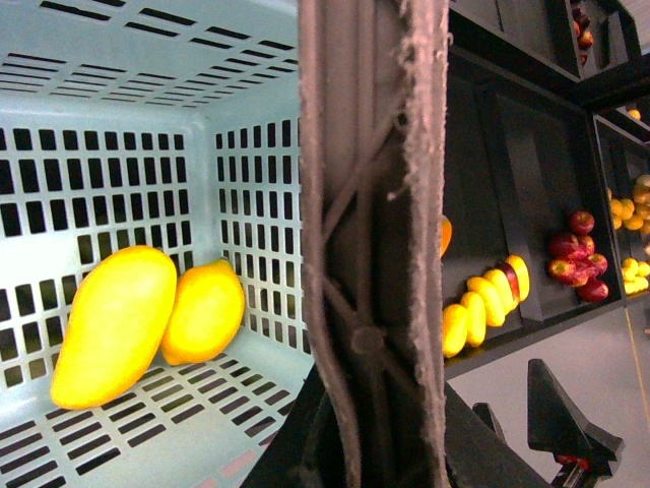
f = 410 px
[request] Would you say the mango at column 113, row 325 is behind point column 280, row 462, depth-wise, from the camera's view? Return JSON.
[reply] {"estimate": true}
[request] What depth would a depth sensor at the camera report for point column 130, row 295? (in millimeters) Return JSON.
[reply] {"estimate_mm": 264}
[request] Checking: how far is point column 96, row 377 from my camera right now? (in millimeters) Return JSON.
[reply] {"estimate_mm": 262}
[request] Could you work out the distance between point column 213, row 378 and the lemon at column 204, row 310? (in millimeters) Return JSON.
[reply] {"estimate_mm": 55}
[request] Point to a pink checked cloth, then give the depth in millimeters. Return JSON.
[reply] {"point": null, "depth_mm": null}
